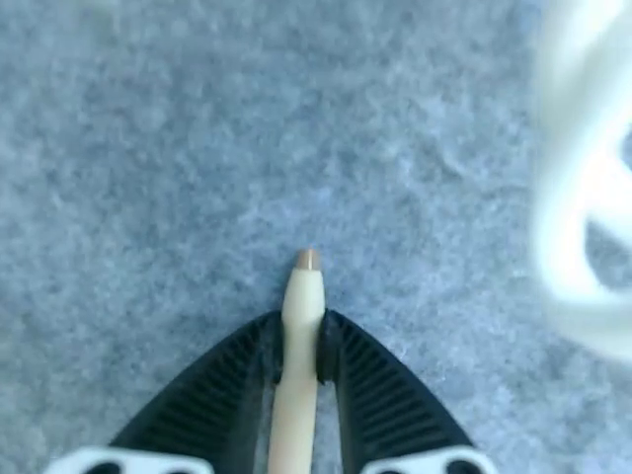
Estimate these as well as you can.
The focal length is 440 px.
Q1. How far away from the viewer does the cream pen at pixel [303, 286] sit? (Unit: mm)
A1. 124 millimetres

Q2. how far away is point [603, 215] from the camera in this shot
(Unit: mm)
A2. 125 millimetres

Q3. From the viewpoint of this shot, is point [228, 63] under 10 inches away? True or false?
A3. true

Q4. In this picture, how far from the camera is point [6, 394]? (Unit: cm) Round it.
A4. 13 centimetres

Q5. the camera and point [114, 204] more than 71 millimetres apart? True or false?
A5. true

